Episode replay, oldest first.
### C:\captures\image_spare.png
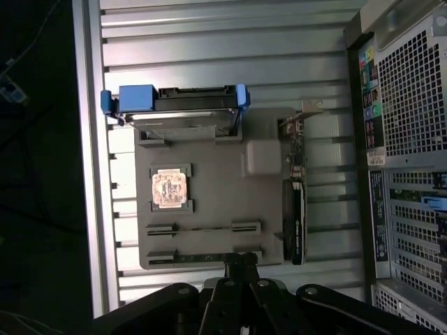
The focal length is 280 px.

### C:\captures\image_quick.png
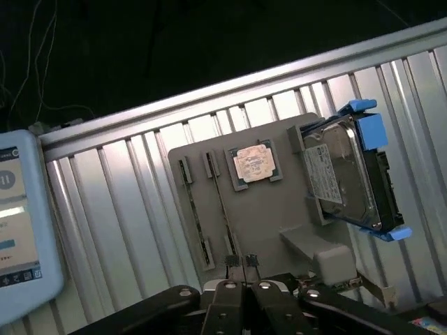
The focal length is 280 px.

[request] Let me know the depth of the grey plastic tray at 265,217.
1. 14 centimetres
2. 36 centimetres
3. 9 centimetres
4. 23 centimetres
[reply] 2
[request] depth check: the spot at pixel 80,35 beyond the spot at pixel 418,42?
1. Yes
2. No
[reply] 1
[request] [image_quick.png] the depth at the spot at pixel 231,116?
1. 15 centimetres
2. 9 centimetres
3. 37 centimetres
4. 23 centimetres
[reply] 3
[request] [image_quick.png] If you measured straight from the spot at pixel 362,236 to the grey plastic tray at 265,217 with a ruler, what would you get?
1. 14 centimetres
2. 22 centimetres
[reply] 1
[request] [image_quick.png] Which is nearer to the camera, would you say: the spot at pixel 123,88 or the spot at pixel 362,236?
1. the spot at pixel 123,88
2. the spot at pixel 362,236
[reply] 2
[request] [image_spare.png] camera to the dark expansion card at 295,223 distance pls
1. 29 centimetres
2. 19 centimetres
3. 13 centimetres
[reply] 1
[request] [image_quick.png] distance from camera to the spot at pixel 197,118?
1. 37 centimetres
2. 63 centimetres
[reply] 1
